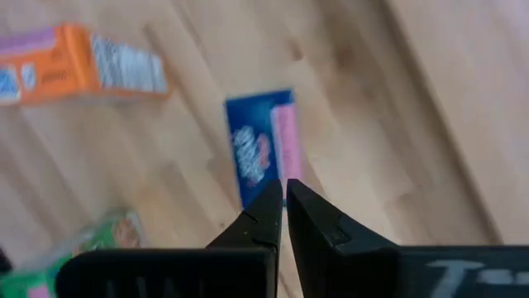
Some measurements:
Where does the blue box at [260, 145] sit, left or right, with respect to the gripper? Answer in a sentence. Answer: To line up with the blue box at [260, 145], the gripper must shift left.
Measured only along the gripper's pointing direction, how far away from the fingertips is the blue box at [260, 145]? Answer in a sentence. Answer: Along the gripper's pointing direction, the blue box at [260, 145] lies ahead of the fingertips by 54 millimetres.
